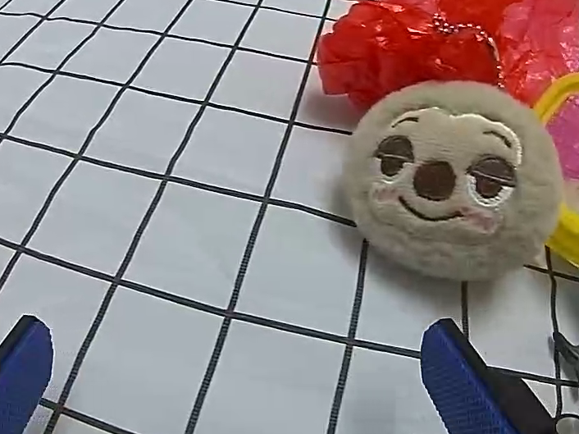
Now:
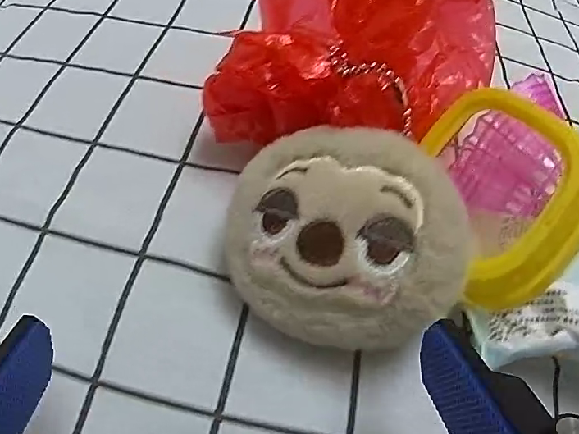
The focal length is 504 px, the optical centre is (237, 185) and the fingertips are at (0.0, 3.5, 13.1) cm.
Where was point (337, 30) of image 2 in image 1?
[442, 10]
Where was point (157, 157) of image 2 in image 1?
[266, 116]
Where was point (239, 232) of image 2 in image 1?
[357, 178]
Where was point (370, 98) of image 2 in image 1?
[467, 52]
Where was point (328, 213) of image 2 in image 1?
[440, 154]
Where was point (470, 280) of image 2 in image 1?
[561, 222]
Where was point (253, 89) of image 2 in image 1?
[364, 40]
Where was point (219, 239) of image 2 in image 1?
[337, 187]
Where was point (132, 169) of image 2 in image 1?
[245, 126]
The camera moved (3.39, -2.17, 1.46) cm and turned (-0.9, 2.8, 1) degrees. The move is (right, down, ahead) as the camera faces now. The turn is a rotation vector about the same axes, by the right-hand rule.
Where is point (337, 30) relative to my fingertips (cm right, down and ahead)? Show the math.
Match in image 1: (442, 10)
Lens distortion: too large to triangulate
Depth ≈ 15.9 cm
Right of the camera ≈ 3.3 cm
Down from the camera ≈ -5.1 cm
From the fingertips = (right, down, depth) − fingertips = (3.3, -5.1, 15.9) − (0.0, 3.5, 13.1) = (3.3, -8.6, 2.8) cm
Is that point where the fingertips would close? no
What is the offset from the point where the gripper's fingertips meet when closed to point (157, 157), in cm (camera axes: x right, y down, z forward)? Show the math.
Match in image 1: (266, 116)
Lens distortion: small
Corrected for the turn = (266, 116) rotated by (0.9, -2.8, -1) degrees = (240, 108)
Disparity in x = 240 − 157 = 83 px
Pixels from centre = 240 − 237 = 3 px
Depth = (focal length × move right − pixels from centre × move ahead) / disparity = (504 × 3.39 − 3 × 1.46) / 83 = (1708.56 − 4.38) / 83 = 1704.18 / 83 = 20.5 cm
Right of the camera = (x − centre x) × depth / focal length = (157 − 237) × 20.5 / 504 = -3.3 cm
Down from the camera = (y − centre y) × depth / focal length = (157 − 185) × 20.5 / 504 = -1.1 cm
From the fingertips = (right, down, depth) − fingertips = (-3.3, -1.1, 20.5) − (0.0, 3.5, 13.1) = (-3.3, -4.6, 7.4) cm
Is that point where the fingertips would close? no
